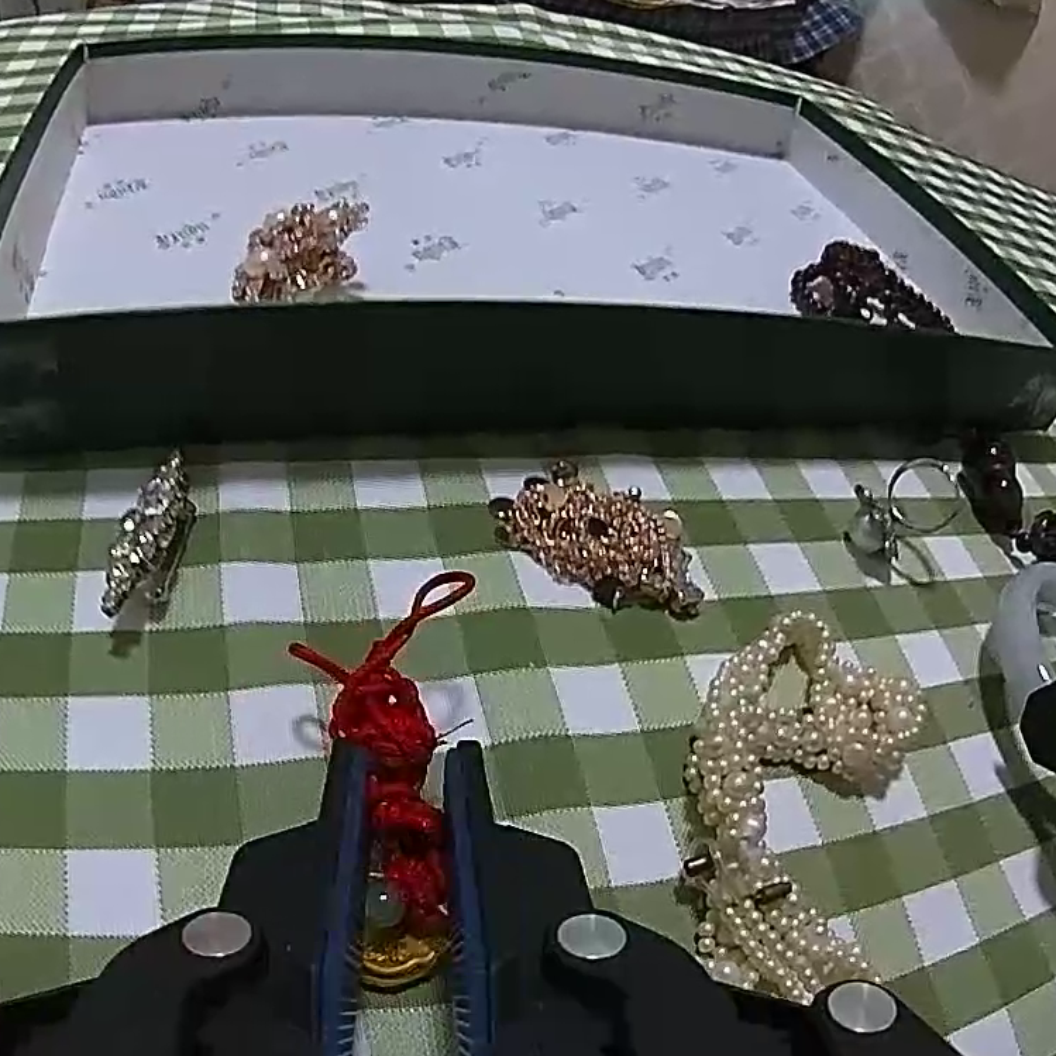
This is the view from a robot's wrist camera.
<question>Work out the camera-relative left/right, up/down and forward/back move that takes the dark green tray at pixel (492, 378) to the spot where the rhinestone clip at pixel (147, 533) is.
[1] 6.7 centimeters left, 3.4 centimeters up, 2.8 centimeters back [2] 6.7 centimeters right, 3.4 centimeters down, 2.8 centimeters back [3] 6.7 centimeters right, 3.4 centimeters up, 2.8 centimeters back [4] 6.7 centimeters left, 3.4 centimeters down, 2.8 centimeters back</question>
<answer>[4]</answer>
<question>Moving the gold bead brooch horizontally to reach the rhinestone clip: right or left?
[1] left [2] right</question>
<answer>[1]</answer>
